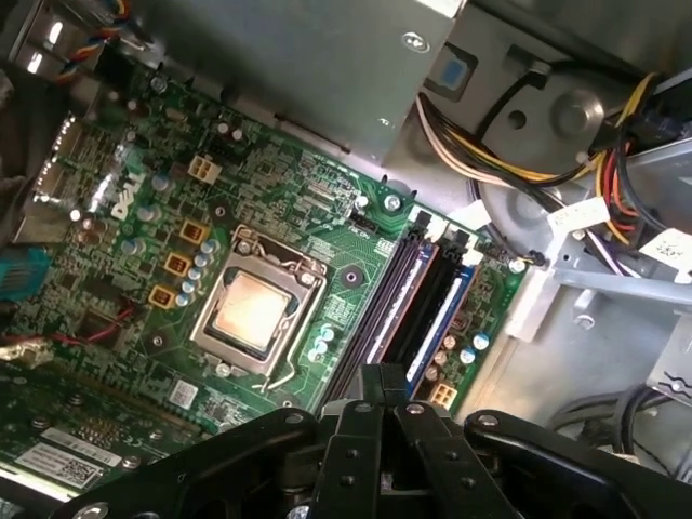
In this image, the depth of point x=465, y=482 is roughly eighty millimetres.
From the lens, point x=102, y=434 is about one hundred eighty-five millimetres away.
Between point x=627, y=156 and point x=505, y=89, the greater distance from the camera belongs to point x=505, y=89.
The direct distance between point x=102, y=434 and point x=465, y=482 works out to one hundred seventy millimetres.
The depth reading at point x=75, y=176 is two hundred eighteen millimetres.
